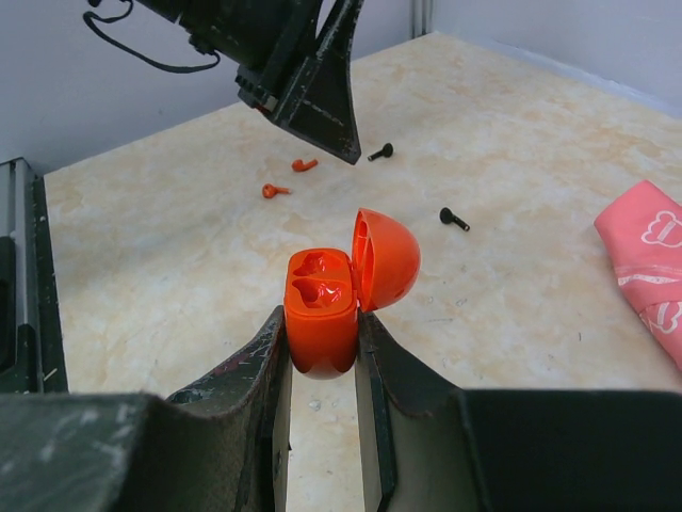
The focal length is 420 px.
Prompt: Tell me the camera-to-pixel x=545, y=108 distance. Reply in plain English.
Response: Estimated at 21.4 inches.

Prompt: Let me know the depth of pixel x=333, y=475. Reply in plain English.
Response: Roughly 10.6 inches.

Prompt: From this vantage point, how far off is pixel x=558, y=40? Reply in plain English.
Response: Maybe 23.6 inches.

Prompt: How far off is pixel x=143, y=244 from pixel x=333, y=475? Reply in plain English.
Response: roughly 12.5 inches

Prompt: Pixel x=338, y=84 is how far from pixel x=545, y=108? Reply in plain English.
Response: roughly 14.7 inches

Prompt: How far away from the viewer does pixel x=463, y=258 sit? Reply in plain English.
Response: That's 15.1 inches.

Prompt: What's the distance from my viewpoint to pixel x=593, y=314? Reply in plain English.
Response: I'd say 12.9 inches.

